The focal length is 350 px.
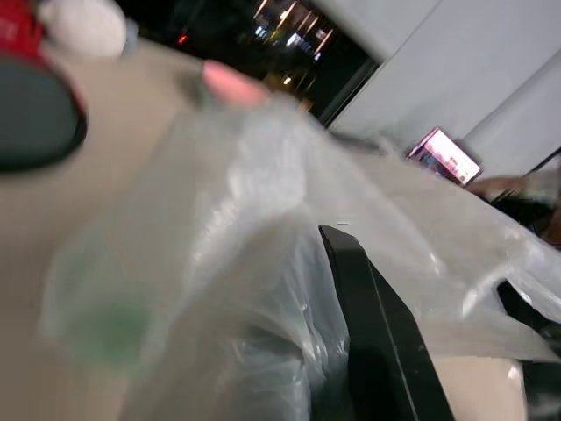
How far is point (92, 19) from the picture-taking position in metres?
0.38

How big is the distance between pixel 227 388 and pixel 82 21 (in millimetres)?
446

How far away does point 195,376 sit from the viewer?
0.09 meters

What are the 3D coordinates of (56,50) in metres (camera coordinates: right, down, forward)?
(-0.241, -0.174, 0.370)

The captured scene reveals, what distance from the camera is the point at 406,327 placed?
61 mm

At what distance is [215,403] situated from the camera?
3.03 inches

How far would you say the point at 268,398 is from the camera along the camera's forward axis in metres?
0.07

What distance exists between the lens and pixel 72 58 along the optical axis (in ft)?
1.23

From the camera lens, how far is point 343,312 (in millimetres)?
66

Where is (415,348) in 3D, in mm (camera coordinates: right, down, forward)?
(23, 23, 59)

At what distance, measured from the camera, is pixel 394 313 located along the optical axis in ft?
0.21

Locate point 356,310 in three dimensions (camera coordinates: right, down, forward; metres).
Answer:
(0.014, 0.018, 0.064)

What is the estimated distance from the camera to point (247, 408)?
0.238ft

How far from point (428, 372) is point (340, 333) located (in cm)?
1.6
